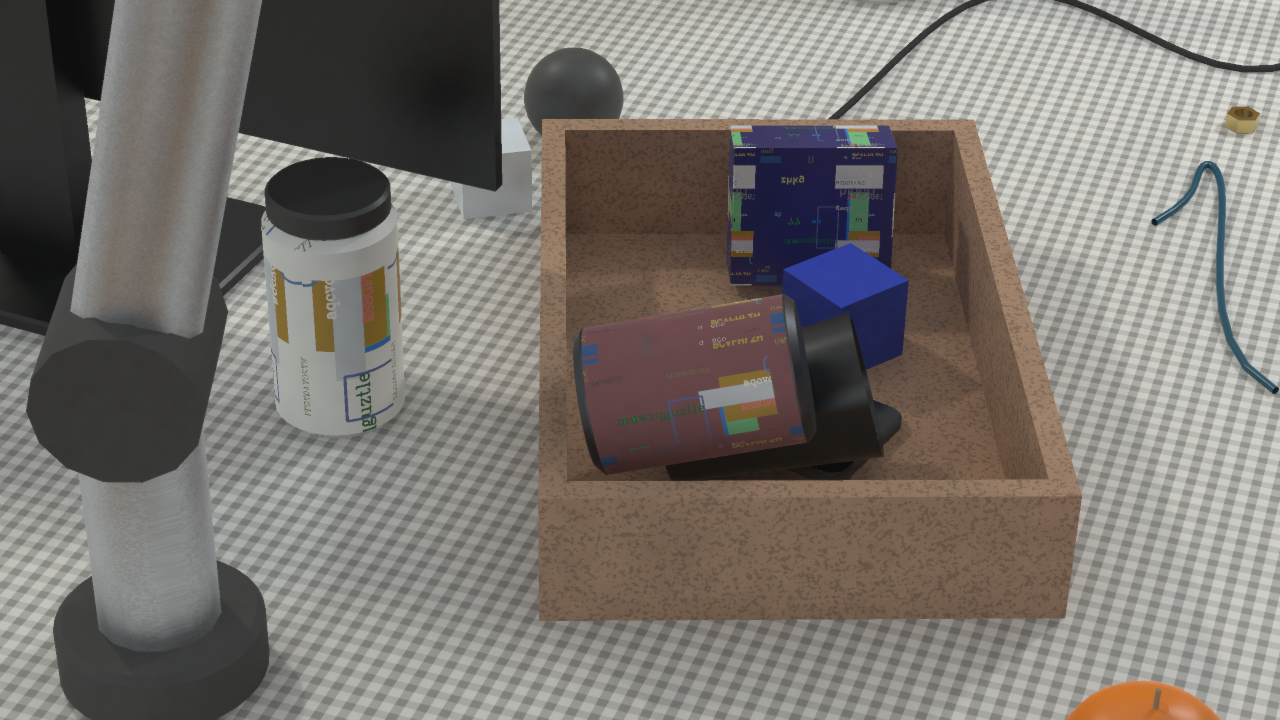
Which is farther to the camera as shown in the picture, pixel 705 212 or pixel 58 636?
pixel 705 212

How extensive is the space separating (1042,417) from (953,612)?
0.11 m

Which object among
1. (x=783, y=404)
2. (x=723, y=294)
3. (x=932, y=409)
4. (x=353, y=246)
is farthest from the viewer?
(x=723, y=294)

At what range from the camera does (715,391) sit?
122.4 centimetres

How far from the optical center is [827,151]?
1.46 meters

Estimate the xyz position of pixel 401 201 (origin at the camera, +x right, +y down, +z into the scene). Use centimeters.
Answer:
(-14.9, -9.9, 159.1)

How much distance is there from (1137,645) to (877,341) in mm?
263

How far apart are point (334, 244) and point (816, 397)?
0.26m

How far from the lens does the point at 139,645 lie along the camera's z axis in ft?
3.85

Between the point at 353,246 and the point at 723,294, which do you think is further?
the point at 723,294

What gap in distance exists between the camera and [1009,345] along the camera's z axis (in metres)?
1.34

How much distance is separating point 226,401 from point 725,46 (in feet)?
1.74

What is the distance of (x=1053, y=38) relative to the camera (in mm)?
1795

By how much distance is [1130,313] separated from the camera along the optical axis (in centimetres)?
149.5

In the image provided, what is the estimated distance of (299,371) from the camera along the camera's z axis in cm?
135.1

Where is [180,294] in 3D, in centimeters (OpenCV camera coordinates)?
(-19.4, -2.8, 107.4)

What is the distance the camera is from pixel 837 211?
1.48 m
